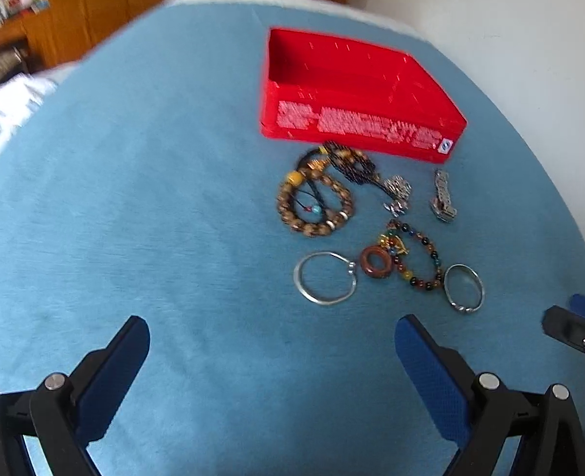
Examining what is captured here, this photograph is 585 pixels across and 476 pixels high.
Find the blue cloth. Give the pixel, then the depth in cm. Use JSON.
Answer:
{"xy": [173, 234], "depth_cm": 23.7}

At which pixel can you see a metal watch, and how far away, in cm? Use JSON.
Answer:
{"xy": [441, 197], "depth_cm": 32.0}

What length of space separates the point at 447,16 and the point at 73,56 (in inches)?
102.87

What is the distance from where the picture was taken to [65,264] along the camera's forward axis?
0.657ft

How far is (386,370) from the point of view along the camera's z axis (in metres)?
0.206

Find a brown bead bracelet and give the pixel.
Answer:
(313, 205)

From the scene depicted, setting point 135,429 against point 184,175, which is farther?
point 184,175

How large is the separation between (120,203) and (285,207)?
0.155 metres

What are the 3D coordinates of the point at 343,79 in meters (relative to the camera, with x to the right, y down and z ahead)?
(0.091, -0.269, 0.456)

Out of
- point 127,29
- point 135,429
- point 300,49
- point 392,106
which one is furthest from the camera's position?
point 127,29

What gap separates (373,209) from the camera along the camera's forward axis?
29.4cm

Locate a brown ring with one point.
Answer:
[376, 262]

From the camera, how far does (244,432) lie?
0.541ft

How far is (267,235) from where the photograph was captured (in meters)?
0.254

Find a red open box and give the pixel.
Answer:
[349, 87]

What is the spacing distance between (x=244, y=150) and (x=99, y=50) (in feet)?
1.597

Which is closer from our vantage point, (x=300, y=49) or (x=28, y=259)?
(x=28, y=259)

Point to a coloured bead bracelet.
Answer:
(417, 258)

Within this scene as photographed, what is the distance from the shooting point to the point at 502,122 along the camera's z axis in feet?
1.915

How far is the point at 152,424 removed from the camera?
0.154 metres

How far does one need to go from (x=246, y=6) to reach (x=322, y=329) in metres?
0.960

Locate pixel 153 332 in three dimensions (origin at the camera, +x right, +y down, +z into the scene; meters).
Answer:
(-0.098, 0.068, 0.190)

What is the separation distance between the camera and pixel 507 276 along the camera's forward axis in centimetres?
28.3
